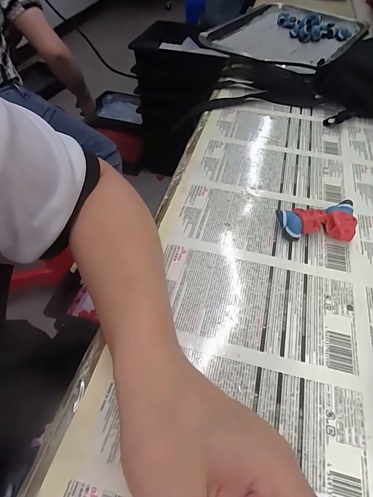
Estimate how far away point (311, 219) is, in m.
0.302
